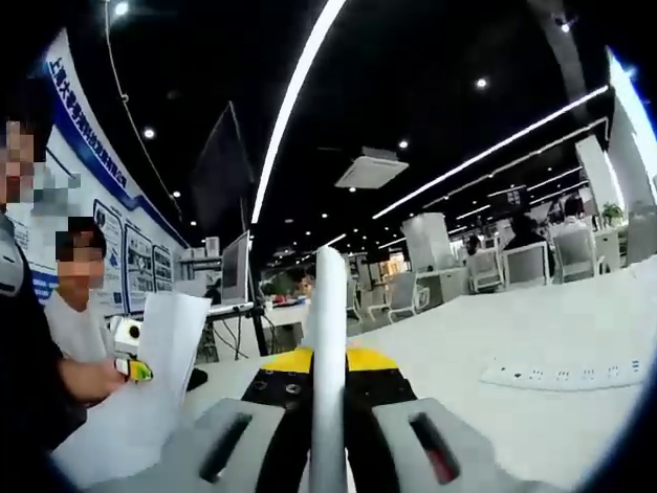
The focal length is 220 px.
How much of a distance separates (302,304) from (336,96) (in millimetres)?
2335

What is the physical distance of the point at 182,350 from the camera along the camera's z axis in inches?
6.80

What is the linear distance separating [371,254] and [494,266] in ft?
10.144

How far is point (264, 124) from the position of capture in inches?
91.86

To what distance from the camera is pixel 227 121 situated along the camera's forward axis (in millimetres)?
645

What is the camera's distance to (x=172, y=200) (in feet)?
11.011

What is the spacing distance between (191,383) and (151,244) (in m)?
3.448

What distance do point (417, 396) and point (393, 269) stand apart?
17.594 ft

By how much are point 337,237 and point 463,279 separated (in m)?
3.574

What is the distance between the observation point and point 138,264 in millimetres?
2134

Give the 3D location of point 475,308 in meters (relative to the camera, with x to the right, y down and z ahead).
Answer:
(0.489, 0.205, 0.596)

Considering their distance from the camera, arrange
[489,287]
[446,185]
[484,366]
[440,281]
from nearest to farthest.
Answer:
[484,366] < [489,287] < [440,281] < [446,185]

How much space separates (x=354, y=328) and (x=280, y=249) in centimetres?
408.5

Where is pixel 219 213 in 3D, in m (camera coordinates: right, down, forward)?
(-0.451, -0.140, 0.829)

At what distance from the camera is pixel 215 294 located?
319.9 centimetres

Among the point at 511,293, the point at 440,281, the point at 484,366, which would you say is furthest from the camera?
the point at 440,281

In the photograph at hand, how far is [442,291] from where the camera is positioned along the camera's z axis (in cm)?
308.8

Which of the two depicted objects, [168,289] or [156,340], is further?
[168,289]

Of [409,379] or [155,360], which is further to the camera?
[409,379]

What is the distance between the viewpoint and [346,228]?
581.7 centimetres

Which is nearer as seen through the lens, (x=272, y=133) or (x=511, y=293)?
(x=511, y=293)

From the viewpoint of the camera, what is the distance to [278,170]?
337.1cm

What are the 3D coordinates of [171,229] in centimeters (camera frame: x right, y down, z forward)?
(-323.5, -35.4, 369.8)
